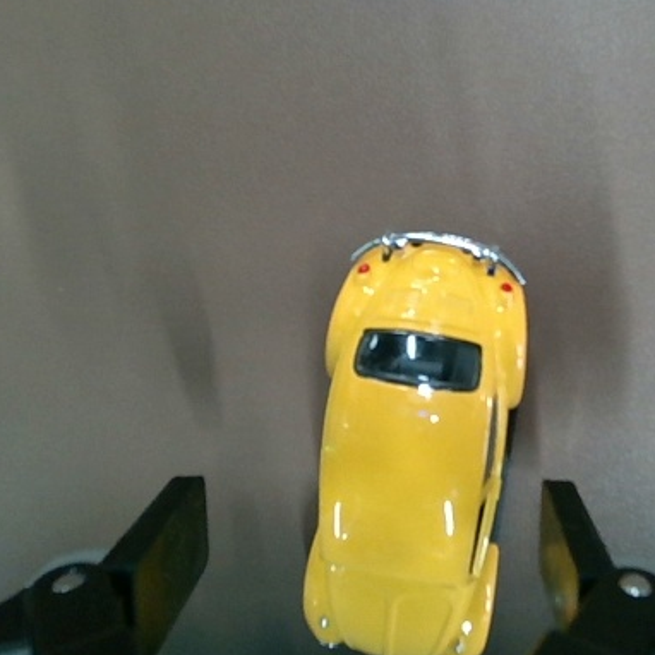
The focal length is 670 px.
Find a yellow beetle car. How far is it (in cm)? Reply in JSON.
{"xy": [427, 319], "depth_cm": 14.2}
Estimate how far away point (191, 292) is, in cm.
17.4
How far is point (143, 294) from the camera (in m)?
0.176
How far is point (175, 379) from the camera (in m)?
0.179
